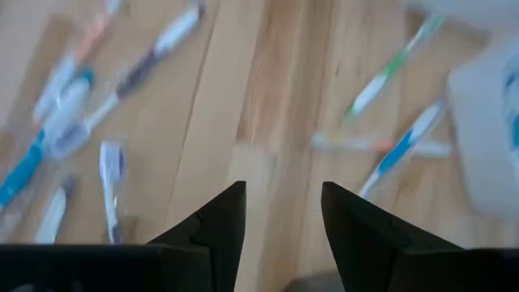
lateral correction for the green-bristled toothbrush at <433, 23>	right
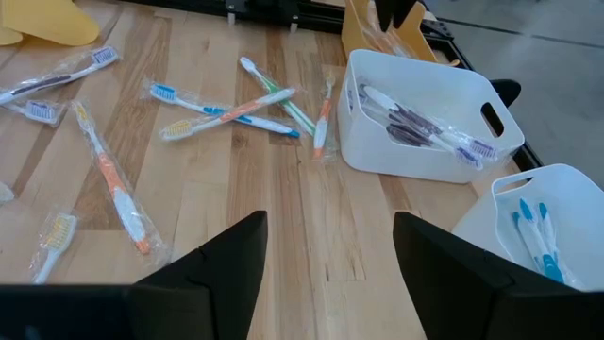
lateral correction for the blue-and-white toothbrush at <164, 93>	left
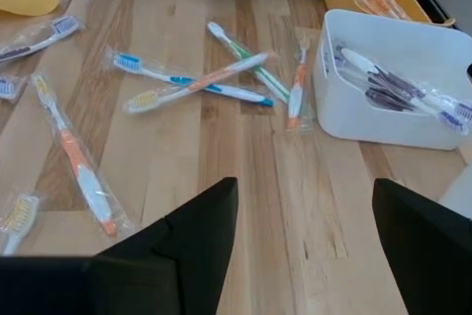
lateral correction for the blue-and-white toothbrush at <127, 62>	left
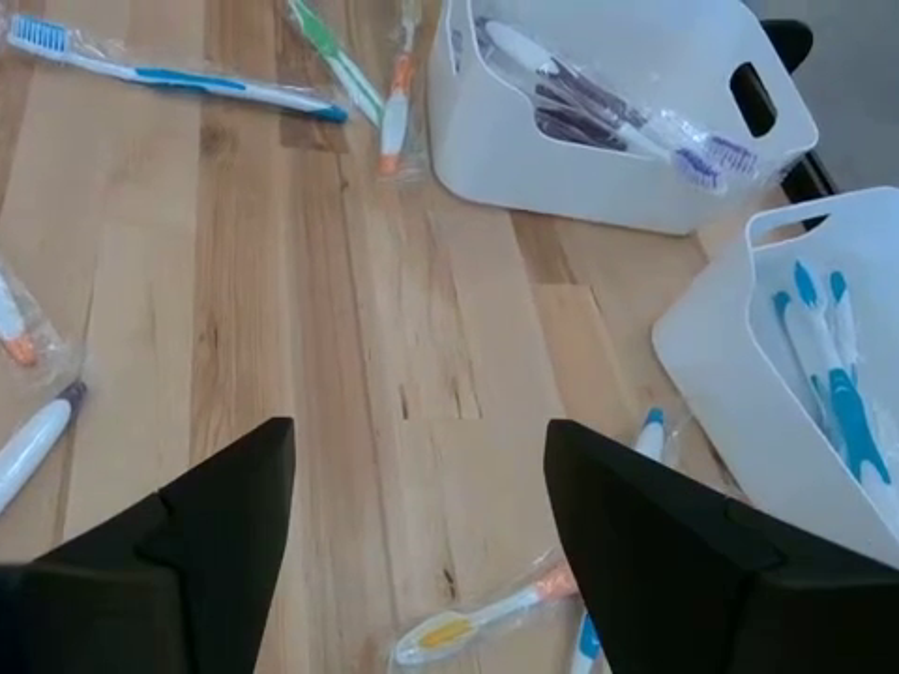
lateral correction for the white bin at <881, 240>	right
